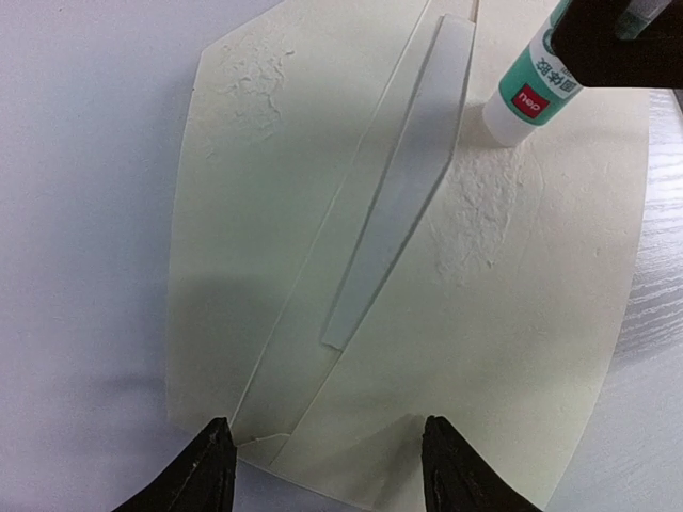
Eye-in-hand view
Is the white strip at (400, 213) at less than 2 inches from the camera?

No.

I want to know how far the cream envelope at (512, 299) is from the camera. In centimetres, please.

Roughly 10.0 centimetres.

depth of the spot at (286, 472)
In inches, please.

3.7 inches or so.

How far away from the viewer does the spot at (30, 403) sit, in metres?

Somewhere near 0.096 metres.

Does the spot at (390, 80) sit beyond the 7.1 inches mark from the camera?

No.

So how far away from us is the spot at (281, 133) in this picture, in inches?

4.2 inches or so.

